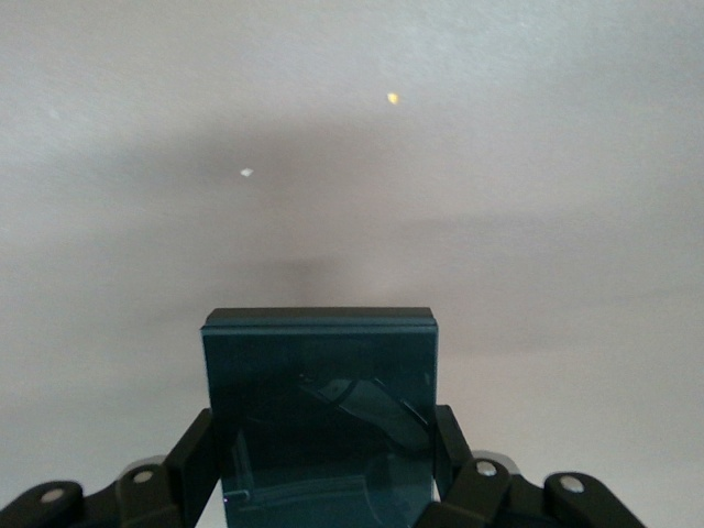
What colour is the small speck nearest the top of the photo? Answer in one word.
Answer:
Yellow
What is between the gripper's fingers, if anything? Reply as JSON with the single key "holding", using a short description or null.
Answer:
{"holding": "dark, glossy rectangular object"}
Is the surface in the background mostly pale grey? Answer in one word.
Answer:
Yes
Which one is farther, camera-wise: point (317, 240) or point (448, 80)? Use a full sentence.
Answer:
Comparing point (317, 240) with point (448, 80), the object at greater depth is point (317, 240).
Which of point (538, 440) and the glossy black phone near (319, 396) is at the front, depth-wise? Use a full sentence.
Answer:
Between point (538, 440) and the glossy black phone near (319, 396), the one that comes first in depth is the glossy black phone near (319, 396).
